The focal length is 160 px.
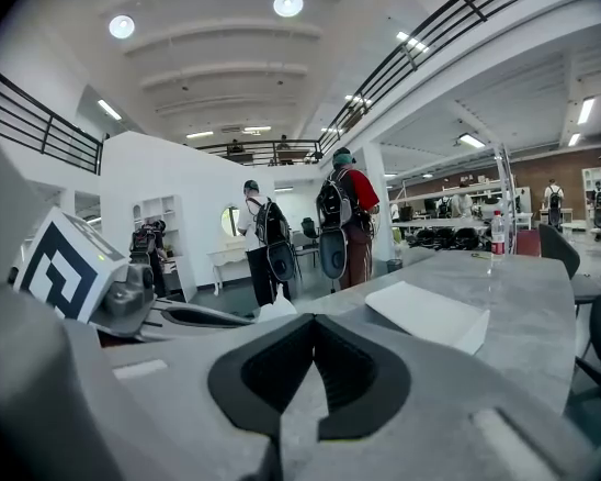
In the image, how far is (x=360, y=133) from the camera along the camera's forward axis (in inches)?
115.19

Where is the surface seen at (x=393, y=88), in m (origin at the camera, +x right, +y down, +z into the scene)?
(1.589, -2.722, 2.014)

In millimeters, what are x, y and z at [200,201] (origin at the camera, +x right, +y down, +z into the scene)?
(-1999, -752, 3014)

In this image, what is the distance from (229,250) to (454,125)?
5.23m

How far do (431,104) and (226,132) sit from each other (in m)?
6.63

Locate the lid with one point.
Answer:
(426, 314)

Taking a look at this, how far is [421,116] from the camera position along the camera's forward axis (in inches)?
71.50

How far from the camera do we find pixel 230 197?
324.3 centimetres

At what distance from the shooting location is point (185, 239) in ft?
9.60

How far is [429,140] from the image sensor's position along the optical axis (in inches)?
112.04

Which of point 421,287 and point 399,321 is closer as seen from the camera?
point 399,321

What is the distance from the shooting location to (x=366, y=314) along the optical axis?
388 mm

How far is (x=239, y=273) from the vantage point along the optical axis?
336.8cm

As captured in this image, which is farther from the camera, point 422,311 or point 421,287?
point 421,287

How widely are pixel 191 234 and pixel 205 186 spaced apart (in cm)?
99.0

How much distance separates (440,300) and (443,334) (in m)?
0.11

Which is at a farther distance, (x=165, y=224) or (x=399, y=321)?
(x=165, y=224)

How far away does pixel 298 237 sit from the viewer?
3.69m
